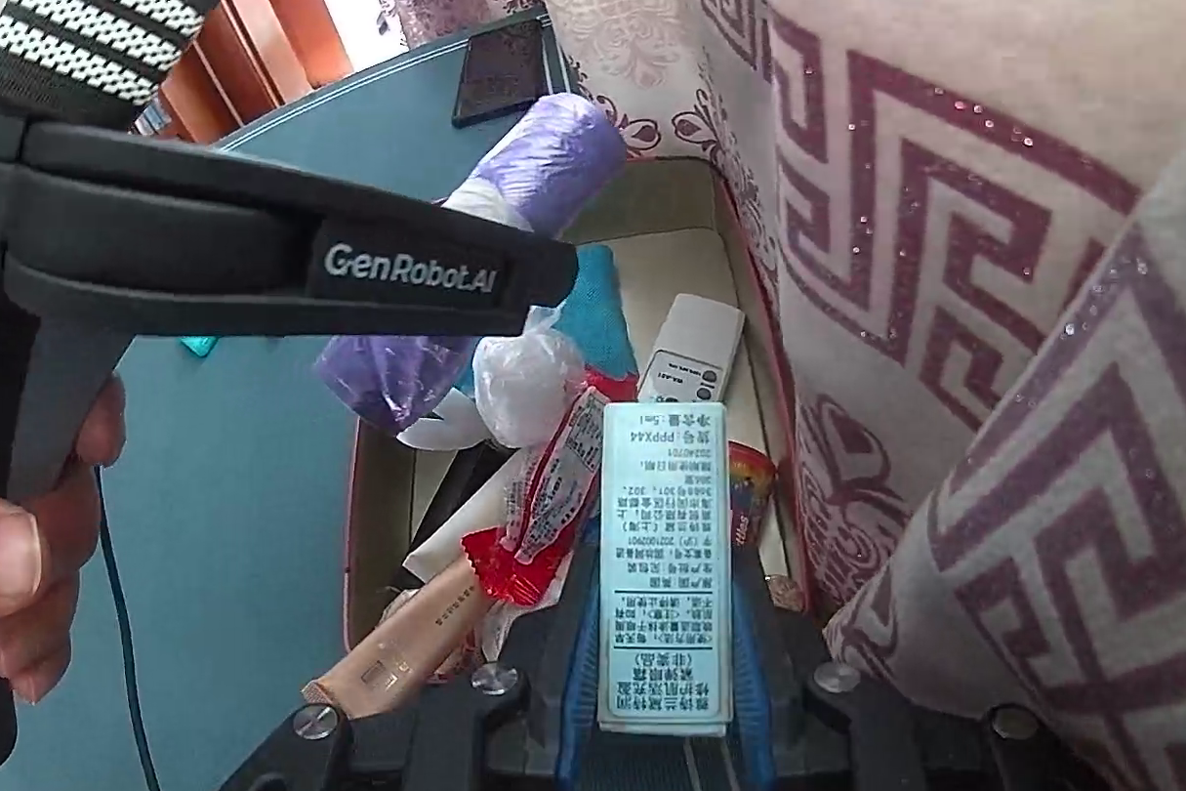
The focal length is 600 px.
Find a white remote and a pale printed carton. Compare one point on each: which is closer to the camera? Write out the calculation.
White remote: pixel (696, 355), depth: about 29.4 cm
Pale printed carton: pixel (665, 565), depth: about 11.3 cm
Compare the depths: 11.3 < 29.4
Closer: pale printed carton
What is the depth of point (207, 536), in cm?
29.8
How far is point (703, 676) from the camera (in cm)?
10.6
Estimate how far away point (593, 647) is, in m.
0.100
